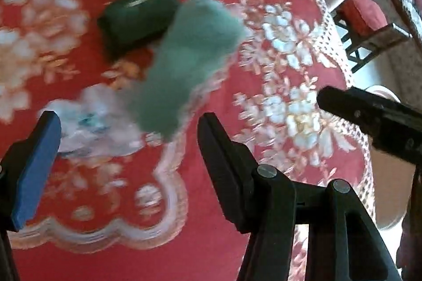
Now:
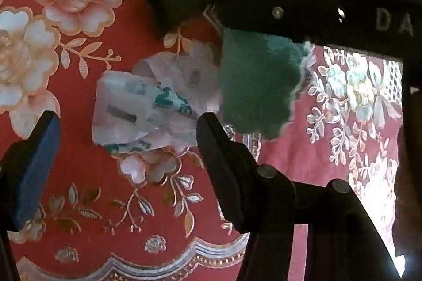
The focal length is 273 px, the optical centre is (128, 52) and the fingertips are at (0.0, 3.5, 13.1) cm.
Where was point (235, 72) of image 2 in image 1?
[150, 89]
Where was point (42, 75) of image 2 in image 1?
[20, 78]
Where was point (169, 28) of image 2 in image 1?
[120, 54]
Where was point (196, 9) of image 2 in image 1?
[143, 41]
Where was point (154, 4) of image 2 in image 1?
[109, 35]
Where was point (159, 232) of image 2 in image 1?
[88, 203]
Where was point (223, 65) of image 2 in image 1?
[145, 83]
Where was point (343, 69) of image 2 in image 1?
[284, 100]
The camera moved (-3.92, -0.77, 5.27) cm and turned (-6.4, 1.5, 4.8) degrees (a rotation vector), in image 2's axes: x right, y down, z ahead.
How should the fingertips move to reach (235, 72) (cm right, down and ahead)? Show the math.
Same point in image 1: (150, 89)
Lens distortion: small
Corrected for the turn = (150, 89) rotated by (6.4, -1.5, -4.8) degrees = (144, 57)
Disparity in x = 144 - 235 = -91 px
Pixels from centre = 144 - 128 = 16 px
Depth = (focal length · move right - pixels from centre · move ahead) / disparity = (273 · (-3.92) - 16 · 5.27) / (-91) = (-1070.16 - 84.32) / (-91) = -1154.48 / (-91) = 12.7 cm
Right of the camera ≈ 5.2 cm
Down from the camera ≈ 1.0 cm
Offset = (right, down, depth) - fingertips = (5.2, 1.0, 12.7) - (0.0, 3.5, 13.1) = (5.2, -2.5, -0.4) cm
Would closing now pinch that exact spot? no
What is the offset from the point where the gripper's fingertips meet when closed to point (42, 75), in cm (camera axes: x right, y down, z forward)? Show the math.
Same point in image 1: (20, 78)
Lens distortion: too large to triangulate
Estimated depth ≈ 14.0 cm
Right of the camera ≈ -4.6 cm
Down from the camera ≈ 1.2 cm
Offset = (right, down, depth) - fingertips = (-4.6, 1.2, 14.0) - (0.0, 3.5, 13.1) = (-4.6, -2.3, 0.9) cm
Would closing now pinch that exact spot? no
